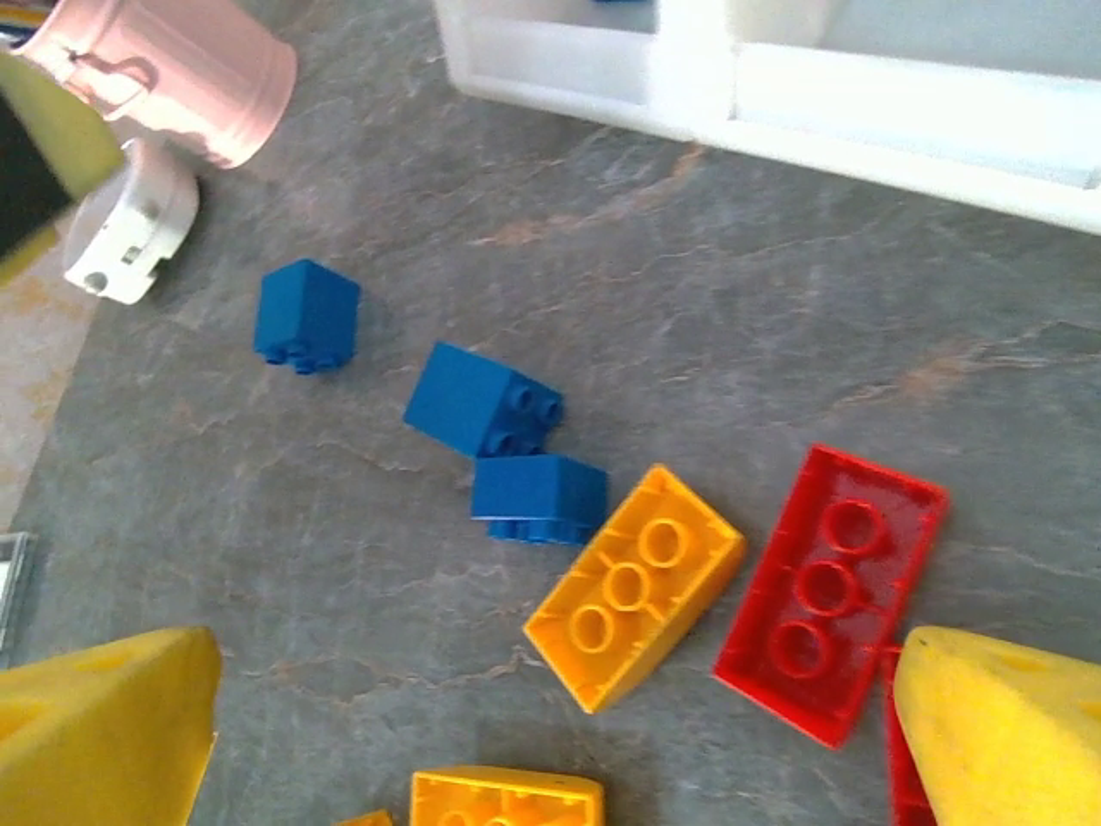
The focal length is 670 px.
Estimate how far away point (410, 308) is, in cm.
29.9
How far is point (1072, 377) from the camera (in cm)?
16.1
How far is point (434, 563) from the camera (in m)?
0.254
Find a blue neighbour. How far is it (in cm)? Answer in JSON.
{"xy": [539, 494], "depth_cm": 19.8}
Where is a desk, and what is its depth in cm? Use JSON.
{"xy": [964, 310], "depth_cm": 17.8}
